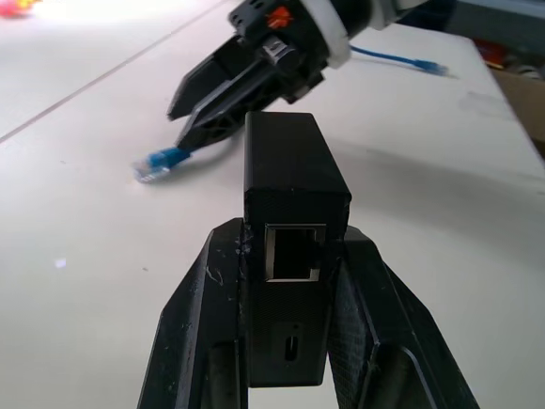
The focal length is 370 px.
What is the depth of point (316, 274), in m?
0.078
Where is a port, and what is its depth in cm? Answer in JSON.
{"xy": [293, 245], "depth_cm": 7.7}
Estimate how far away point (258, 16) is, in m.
0.188
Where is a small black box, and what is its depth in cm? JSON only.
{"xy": [297, 196], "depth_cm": 7.4}
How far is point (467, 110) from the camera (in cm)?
39.5
